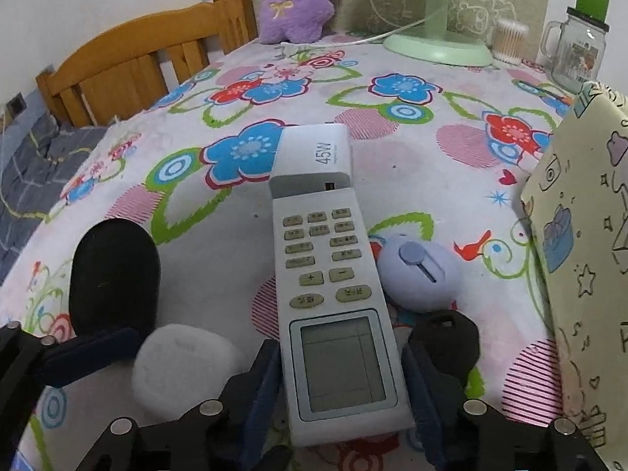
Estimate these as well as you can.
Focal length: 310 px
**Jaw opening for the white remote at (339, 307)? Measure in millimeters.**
42 millimeters wide.

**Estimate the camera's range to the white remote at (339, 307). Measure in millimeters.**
121 millimeters, roughly.

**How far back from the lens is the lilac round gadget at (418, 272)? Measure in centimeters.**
It's roughly 14.1 centimeters from the lens.

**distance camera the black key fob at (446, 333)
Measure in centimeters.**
The depth is 12.8 centimeters.

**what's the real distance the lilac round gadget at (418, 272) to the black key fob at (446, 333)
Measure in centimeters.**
About 3.1 centimeters apart.

